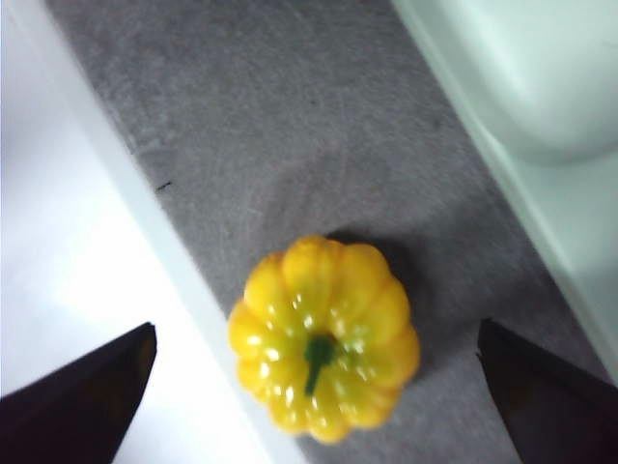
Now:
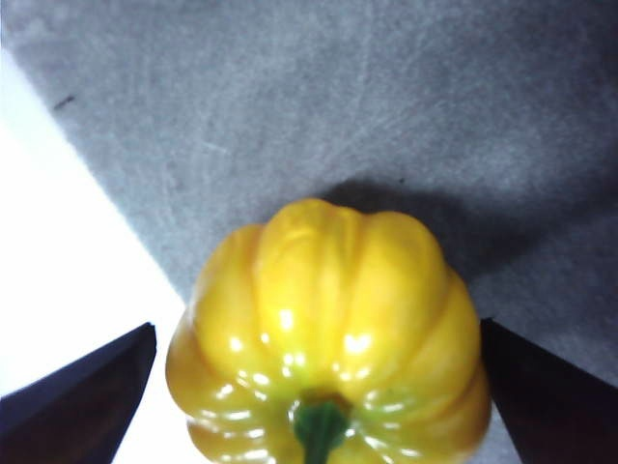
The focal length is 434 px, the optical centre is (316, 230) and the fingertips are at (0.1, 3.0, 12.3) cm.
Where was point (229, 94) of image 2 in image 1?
[266, 180]
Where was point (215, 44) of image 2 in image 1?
[259, 154]
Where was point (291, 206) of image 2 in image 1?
[303, 238]
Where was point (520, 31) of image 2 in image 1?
[427, 148]
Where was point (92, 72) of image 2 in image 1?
[184, 168]
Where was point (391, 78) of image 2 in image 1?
[359, 172]
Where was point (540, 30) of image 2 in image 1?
[437, 147]
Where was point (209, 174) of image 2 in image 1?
[249, 228]
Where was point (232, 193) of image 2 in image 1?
[263, 240]
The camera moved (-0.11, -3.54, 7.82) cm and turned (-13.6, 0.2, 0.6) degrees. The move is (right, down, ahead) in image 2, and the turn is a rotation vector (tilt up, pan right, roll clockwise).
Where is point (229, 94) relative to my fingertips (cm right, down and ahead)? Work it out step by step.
In image 1: (266, 180)
Lens distortion: small
With the camera's turn undone = (266, 180) rotated by (13.6, -0.2, -0.6) degrees = (260, 71)
Shift in x = 260 - 229 = 31 px
Pixels from centre = 260 - 316 = -56 px
Depth = (focal length * move right - pixels from centre * move ahead) / shift = (434 * (-0.11) - (-56) * 7.82) / 31 = (-47.74 - (-437.92)) / 31 = 390.18 / 31 = 12.6 cm
Right of the camera = (x - centre x) * depth / focal length = (229 - 316) * 12.6 / 434 = -2.5 cm
Down from the camera = (y - centre y) * depth / focal length = (94 - 230) * 12.6 / 434 = -3.9 cm
Offset = (right, down, depth) - fingertips = (-2.5, -3.9, 12.6) - (0.1, 3.0, 12.3) = (-2.6, -6.9, 0.3) cm
Between the fingers? no
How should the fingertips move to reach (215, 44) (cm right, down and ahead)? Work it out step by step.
In image 1: (259, 154)
Lens distortion: small
With the camera's turn undone = (259, 154) rotated by (13.6, -0.2, -0.6) degrees = (252, 42)
Shift in x = 252 - 215 = 37 px
Pixels from centre = 252 - 316 = -64 px
Depth = (focal length * move right - pixels from centre * move ahead) / shift = (434 * (-0.11) - (-64) * 7.82) / 37 = (-47.74 - (-500.48)) / 37 = 452.74 / 37 = 12.2 cm
Right of the camera = (x - centre x) * depth / focal length = (215 - 316) * 12.2 / 434 = -2.8 cm
Down from the camera = (y - centre y) * depth / focal length = (44 - 230) * 12.2 / 434 = -5.2 cm
Offset = (right, down, depth) - fingertips = (-2.8, -5.2, 12.2) - (0.1, 3.0, 12.3) = (-2.9, -8.2, -0.1) cm
Between the fingers? no
